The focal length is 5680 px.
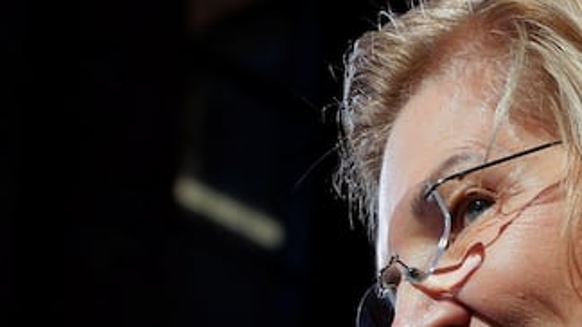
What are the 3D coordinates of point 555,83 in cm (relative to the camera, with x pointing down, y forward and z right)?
(-9, 633, 30)

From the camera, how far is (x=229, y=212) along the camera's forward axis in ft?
99.1

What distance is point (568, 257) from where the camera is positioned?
609 centimetres

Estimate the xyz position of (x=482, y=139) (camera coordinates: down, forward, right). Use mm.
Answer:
(-28, 6499, 219)

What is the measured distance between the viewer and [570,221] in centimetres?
614

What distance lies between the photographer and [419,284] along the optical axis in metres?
6.44

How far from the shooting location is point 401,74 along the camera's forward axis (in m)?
7.02

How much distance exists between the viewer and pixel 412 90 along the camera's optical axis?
698 centimetres

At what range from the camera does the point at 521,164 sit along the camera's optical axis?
20.8 ft

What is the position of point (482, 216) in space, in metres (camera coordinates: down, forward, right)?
(0.06, 6.43, 0.22)

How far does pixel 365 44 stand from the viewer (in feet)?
23.8

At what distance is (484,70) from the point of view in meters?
6.61
